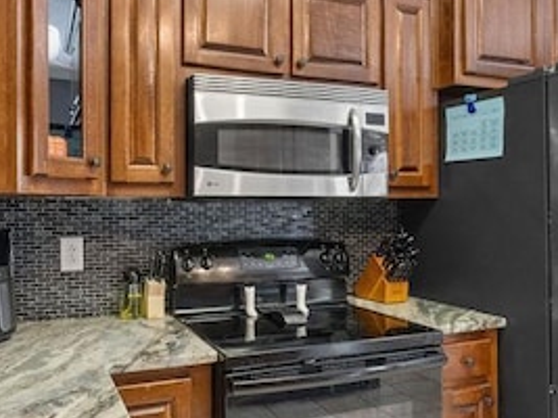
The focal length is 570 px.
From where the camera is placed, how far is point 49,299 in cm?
207

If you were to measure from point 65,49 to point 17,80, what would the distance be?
0.75 ft

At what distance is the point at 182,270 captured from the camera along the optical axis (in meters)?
2.17

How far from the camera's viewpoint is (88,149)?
1.69 metres

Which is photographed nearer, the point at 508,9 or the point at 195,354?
the point at 195,354

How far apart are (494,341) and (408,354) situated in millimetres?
468

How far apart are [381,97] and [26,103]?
1.33 meters

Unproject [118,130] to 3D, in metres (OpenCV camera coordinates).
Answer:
(-0.53, -0.26, 1.84)

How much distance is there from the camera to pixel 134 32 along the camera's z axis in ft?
6.13

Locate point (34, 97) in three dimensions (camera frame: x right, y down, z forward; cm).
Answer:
(-63, -29, 144)

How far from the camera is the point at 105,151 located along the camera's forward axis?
182 centimetres

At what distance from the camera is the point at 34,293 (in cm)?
205

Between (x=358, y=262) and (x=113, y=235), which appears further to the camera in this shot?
(x=358, y=262)

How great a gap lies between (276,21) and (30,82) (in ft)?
3.20

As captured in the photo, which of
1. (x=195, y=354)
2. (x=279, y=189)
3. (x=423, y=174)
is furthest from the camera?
(x=423, y=174)

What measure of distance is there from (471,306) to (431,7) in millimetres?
1234

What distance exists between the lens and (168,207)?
2.26 meters

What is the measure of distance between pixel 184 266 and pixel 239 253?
0.23 m

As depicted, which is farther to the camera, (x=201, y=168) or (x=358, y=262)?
(x=358, y=262)

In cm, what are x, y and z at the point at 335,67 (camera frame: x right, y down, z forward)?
(21, -54, 220)

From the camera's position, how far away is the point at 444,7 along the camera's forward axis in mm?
2387

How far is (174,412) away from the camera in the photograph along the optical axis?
5.27 feet

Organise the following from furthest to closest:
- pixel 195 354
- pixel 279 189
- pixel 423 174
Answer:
pixel 423 174, pixel 279 189, pixel 195 354
